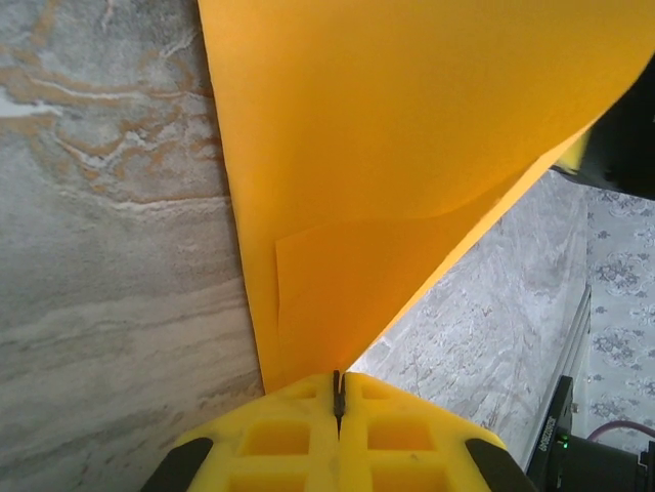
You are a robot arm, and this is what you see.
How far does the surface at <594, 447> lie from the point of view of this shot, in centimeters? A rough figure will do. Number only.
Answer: 33
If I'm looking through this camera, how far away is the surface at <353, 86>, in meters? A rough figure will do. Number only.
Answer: 0.08
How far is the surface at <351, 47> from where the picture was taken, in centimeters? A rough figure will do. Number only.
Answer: 8
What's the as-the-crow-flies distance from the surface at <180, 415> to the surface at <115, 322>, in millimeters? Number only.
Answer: 22
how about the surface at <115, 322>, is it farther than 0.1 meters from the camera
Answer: no
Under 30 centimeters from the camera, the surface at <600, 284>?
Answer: no
